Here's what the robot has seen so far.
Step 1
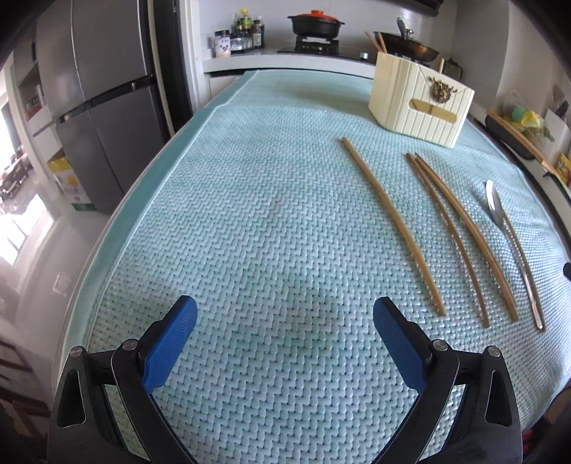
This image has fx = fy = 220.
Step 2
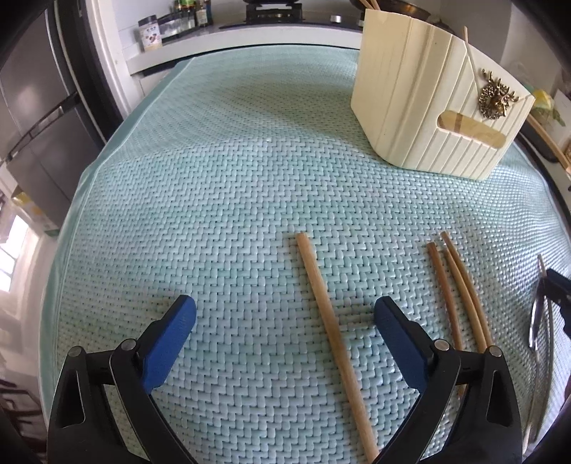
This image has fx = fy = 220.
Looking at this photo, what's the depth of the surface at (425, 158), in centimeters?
About 15 centimetres.
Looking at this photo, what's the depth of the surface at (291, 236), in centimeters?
About 13 centimetres.
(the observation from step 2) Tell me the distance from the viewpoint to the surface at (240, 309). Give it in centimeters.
About 11 centimetres.
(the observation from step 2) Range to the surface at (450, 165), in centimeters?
About 15 centimetres.
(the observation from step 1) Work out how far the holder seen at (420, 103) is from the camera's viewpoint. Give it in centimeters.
About 24 centimetres.
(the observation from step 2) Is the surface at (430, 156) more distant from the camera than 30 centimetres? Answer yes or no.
No.
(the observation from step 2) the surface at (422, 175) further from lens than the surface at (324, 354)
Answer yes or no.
Yes.
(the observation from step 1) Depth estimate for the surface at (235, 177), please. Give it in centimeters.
About 21 centimetres.
